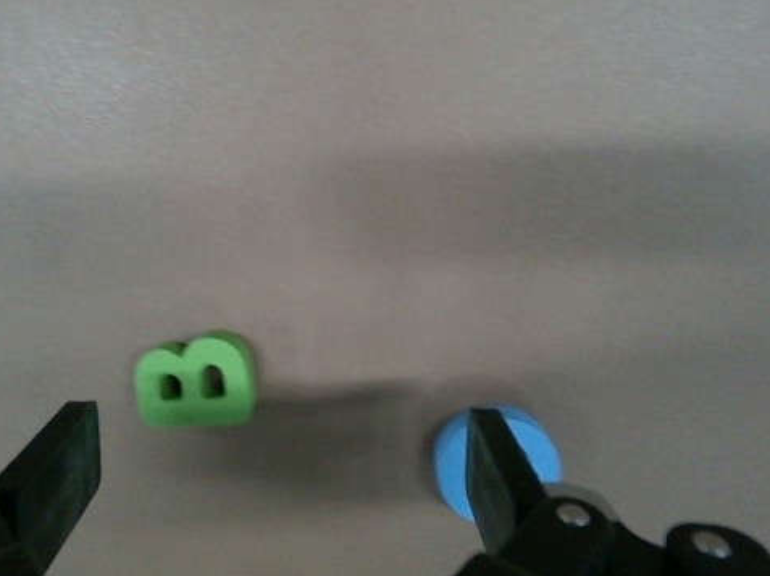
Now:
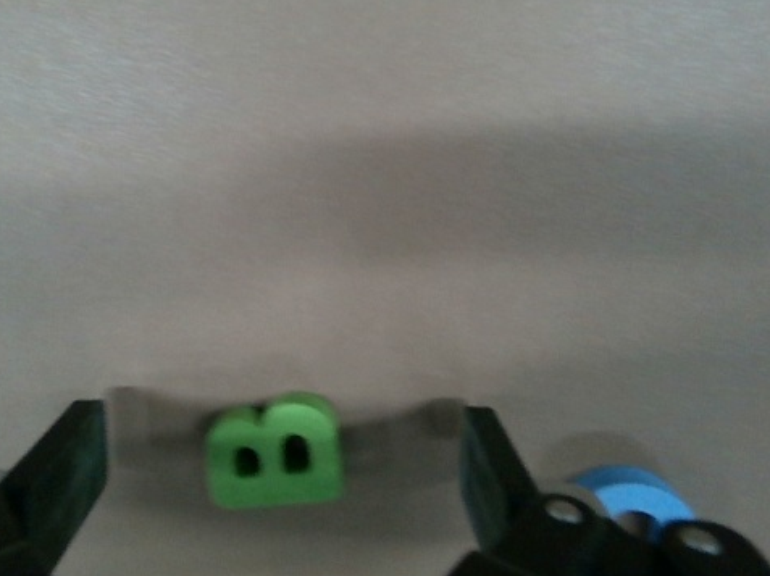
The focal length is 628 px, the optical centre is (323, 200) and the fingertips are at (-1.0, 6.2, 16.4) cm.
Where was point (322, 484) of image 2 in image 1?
[234, 408]
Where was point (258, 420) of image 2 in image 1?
[182, 351]
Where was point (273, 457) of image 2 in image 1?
[193, 383]
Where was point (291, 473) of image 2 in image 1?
[208, 398]
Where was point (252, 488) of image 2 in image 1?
[174, 410]
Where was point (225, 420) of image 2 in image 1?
[153, 350]
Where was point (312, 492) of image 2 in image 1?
[225, 415]
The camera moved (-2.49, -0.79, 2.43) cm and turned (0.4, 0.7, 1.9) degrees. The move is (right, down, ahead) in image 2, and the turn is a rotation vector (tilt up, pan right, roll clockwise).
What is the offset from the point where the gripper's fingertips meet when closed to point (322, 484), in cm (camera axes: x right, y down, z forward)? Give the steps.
Same point in image 1: (234, 408)
Lens distortion: small
Corrected for the turn = (234, 408) rotated by (-0.4, -0.7, -1.9) degrees = (233, 416)
Parallax in x = 233 - 322 = -89 px
Pixels from centre = 233 - 323 = -90 px
Depth = (focal length * move right - pixels from centre * move ahead) / parallax = (628 * (-2.49) - (-90) * 2.43) / (-89) = (-1563.72 - (-218.7)) / (-89) = -1345.02 / (-89) = 15.1 cm
Right of the camera = (x - centre x) * depth / focal length = (322 - 323) * 15.1 / 628 = 0.0 cm
Down from the camera = (y - centre y) * depth / focal length = (484 - 200) * 15.1 / 628 = 6.8 cm
From the fingertips = (right, down, depth) - fingertips = (0.0, 6.8, 15.1) - (-1.0, 6.2, 16.4) = (1.0, 0.6, -1.3) cm
Between the fingers? yes
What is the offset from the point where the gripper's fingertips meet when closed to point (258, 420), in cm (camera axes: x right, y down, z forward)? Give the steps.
Same point in image 1: (182, 351)
Lens distortion: small
Corrected for the turn = (182, 351) rotated by (-0.4, -0.7, -1.9) degrees = (179, 361)
Parallax in x = 179 - 258 = -79 px
Pixels from centre = 179 - 323 = -144 px
Depth = (focal length * move right - pixels from centre * move ahead) / parallax = (628 * (-2.49) - (-144) * 2.43) / (-79) = (-1563.72 - (-349.92)) / (-79) = -1213.8 / (-79) = 15.4 cm
Right of the camera = (x - centre x) * depth / focal length = (258 - 323) * 15.4 / 628 = -1.6 cm
Down from the camera = (y - centre y) * depth / focal length = (420 - 200) * 15.4 / 628 = 5.4 cm
From the fingertips = (right, down, depth) - fingertips = (-1.6, 5.4, 15.4) - (-1.0, 6.2, 16.4) = (-0.6, -0.8, -1.0) cm
Between the fingers? yes
